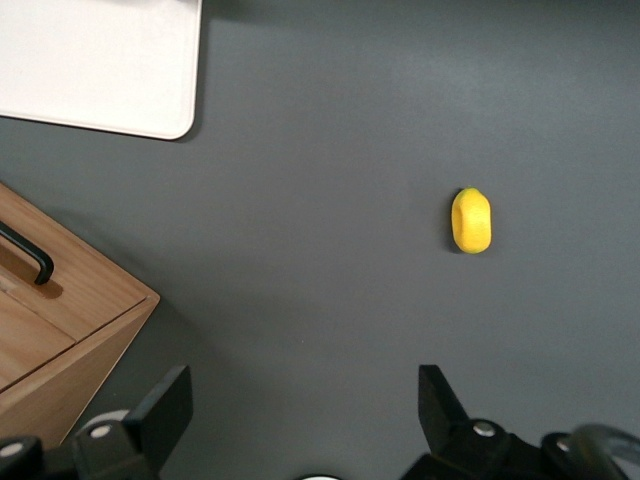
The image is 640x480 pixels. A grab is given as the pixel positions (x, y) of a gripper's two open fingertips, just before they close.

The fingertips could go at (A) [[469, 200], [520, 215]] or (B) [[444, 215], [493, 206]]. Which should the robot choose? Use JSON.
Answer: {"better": "B", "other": "finger_hits_object"}

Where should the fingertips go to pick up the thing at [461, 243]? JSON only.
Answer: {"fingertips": [[445, 221], [492, 220]]}

